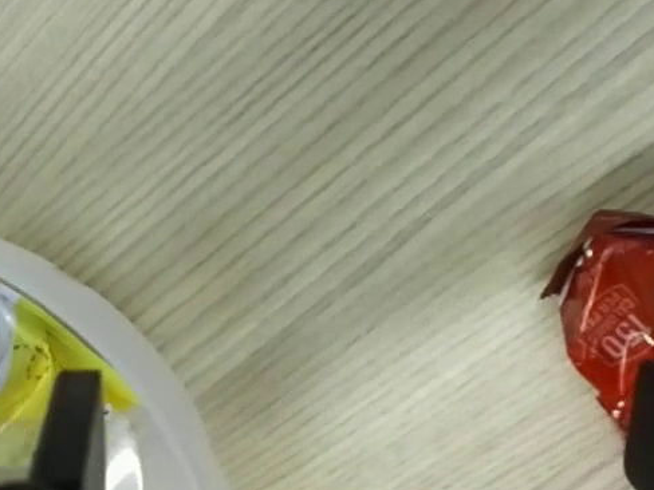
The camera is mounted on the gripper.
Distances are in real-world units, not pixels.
Between the spot at pixel 551,54 and the spot at pixel 366,23, how far is it?

5.0 centimeters

Does the gap between the lens and the spot at pixel 563,343 exceed 50 centimeters?

no

What's the camera depth reading for the spot at pixel 366,23?

28.2 centimeters

The spot at pixel 256,2 from the spot at pixel 137,216, distance?

7.2 centimeters

Guess how far the spot at pixel 551,54 is from the lens.

28.1 centimeters

